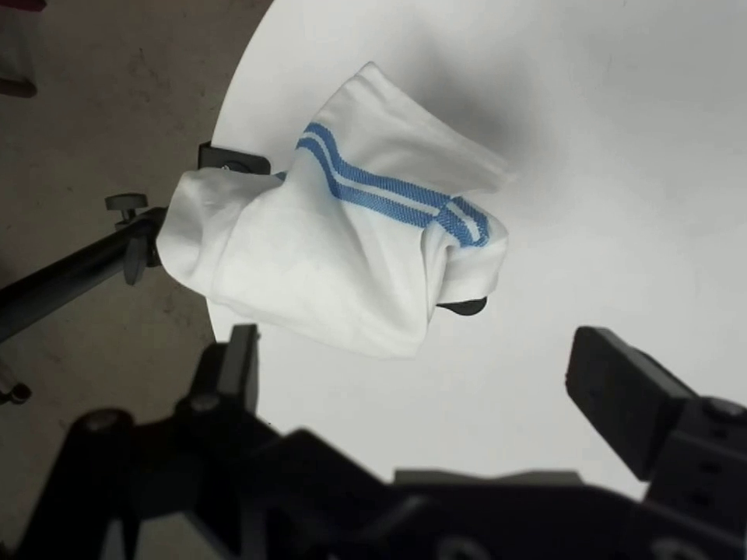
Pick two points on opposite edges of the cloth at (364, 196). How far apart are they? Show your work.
Physical span ≈ 17.9 cm
Edge pixels: (270, 323), (427, 112)
Apparent span = √((427 - 270)² + (323 - 112)²) = 263 px
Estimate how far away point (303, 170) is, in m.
0.365
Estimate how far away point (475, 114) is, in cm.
54.0
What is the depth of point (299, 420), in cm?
73.8
